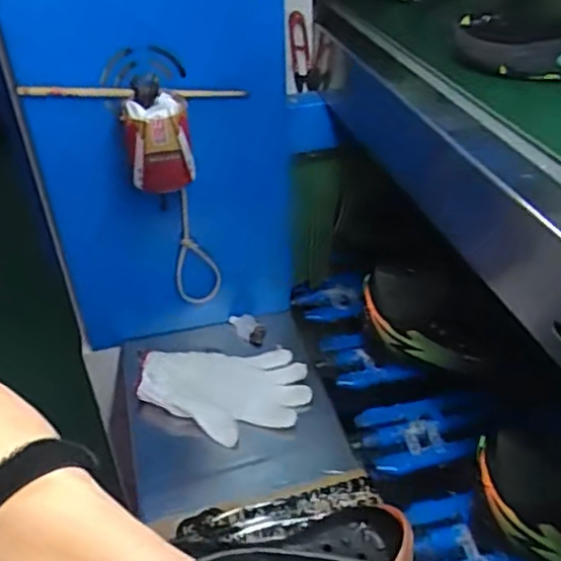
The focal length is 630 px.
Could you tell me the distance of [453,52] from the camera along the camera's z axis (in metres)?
0.589

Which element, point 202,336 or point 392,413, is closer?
point 392,413

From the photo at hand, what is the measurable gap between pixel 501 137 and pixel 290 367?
40.8 centimetres

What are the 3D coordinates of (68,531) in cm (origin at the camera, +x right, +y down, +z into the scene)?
(-8.9, 10.5, 26.7)

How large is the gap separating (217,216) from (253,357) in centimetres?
24.2

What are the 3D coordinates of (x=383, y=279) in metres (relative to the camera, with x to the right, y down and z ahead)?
(0.128, -0.001, 0.783)

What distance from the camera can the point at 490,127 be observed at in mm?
481

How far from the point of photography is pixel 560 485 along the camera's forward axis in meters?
0.555

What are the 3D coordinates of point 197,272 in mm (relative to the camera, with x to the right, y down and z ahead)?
(-105, -10, 809)

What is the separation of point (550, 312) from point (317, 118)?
1.414ft

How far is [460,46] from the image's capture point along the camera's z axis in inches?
22.81

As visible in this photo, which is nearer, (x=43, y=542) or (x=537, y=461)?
(x=43, y=542)

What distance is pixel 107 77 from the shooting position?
67.1cm

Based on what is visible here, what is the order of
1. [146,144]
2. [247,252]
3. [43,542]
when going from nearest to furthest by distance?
1. [43,542]
2. [146,144]
3. [247,252]

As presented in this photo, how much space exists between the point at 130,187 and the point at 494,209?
473 mm

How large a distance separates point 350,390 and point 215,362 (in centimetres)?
18.6

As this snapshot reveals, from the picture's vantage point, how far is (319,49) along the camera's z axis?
2.406ft

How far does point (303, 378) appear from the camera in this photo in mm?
778

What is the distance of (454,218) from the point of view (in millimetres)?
488

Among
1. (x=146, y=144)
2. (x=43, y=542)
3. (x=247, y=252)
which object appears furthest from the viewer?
(x=247, y=252)

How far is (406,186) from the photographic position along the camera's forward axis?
55.4 centimetres

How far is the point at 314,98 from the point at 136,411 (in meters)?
0.428

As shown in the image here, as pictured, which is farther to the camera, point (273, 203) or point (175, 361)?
point (273, 203)
